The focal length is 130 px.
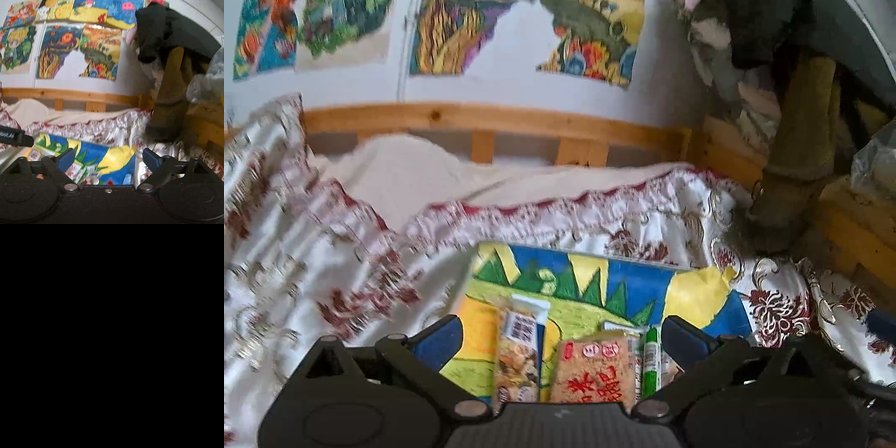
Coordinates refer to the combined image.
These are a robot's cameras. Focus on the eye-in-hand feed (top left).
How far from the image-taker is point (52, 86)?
75.4cm

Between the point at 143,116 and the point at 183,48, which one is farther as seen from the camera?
the point at 143,116

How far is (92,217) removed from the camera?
36 mm

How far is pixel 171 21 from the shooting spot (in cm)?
40.1

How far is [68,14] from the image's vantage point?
0.65m

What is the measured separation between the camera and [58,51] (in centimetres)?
71.4

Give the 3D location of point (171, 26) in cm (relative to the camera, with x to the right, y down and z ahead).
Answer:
(24.2, -35.0, 39.7)

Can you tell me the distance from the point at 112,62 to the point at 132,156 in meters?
0.62

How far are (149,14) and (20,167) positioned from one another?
64.4cm

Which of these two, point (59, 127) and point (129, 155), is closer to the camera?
point (129, 155)

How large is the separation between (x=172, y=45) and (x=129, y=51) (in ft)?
1.46

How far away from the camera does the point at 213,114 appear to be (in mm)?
348

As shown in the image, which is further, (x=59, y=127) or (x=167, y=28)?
(x=59, y=127)

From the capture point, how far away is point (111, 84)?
82.9 centimetres

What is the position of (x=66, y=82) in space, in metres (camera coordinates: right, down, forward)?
(-0.285, -0.190, 0.769)

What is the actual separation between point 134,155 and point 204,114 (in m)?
0.30

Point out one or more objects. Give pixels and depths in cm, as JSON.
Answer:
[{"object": "wooden rail", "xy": [73, 94], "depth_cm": 73.4}]

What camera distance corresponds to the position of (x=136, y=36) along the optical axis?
0.57m
